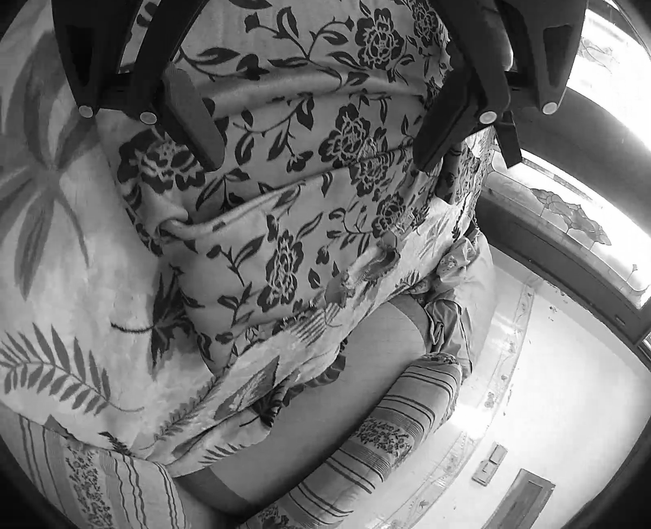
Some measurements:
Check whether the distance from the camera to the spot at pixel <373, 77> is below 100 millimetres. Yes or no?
No.
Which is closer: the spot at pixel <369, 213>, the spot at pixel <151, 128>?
The spot at pixel <151, 128>.
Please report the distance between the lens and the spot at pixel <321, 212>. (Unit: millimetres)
251 millimetres.
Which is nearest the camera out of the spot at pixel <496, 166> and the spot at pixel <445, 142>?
The spot at pixel <445, 142>.
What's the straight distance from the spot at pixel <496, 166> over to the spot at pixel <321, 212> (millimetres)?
1277 millimetres.
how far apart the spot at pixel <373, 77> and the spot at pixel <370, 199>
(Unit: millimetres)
156 millimetres.
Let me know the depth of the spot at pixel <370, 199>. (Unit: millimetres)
308 millimetres.
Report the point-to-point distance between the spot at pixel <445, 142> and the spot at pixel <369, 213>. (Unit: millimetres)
240 millimetres.
